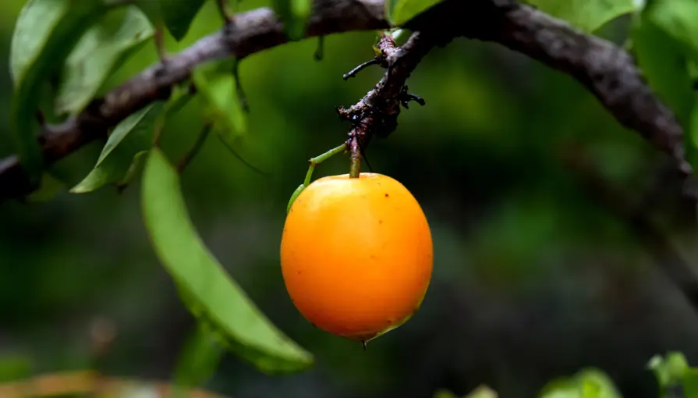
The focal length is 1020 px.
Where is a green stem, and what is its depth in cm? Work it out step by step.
Pixel: (313, 168)
Endpoints: (286, 213), (342, 143)
Size in the image = √((342 − 286)² + (213 − 143)²) = 90 px
Real size ≈ 1.9 cm
Distance from the camera = focal length × real size ÷ size in the image = 1020 × 1.9 ÷ 90 = 21.5 cm
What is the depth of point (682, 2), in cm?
21.3
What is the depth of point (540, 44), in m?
0.255
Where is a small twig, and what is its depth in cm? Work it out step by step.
Pixel: (241, 158)
Endpoints: (217, 136), (267, 175)
Size in the image = √((267 − 217)² + (175 − 136)²) = 63 px
Real size ≈ 1.4 cm
Distance from the camera = focal length × real size ÷ size in the image = 1020 × 1.4 ÷ 63 = 22.7 cm
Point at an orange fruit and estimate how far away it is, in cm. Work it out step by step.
Pixel: (356, 254)
Endpoints: (348, 175), (365, 342)
Size in the image = √((365 − 348)² + (342 − 175)²) = 168 px
Real size ≈ 3.5 cm
Distance from the camera = focal length × real size ÷ size in the image = 1020 × 3.5 ÷ 168 = 21.2 cm
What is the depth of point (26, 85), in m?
0.237
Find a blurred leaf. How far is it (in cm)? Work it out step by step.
Pixel: (209, 276)
Endpoints: (143, 172), (278, 371)
Size in the image = √((278 − 143)² + (371 − 172)²) = 240 px
Real size ≈ 4.9 cm
Distance from the camera = focal length × real size ÷ size in the image = 1020 × 4.9 ÷ 240 = 20.8 cm
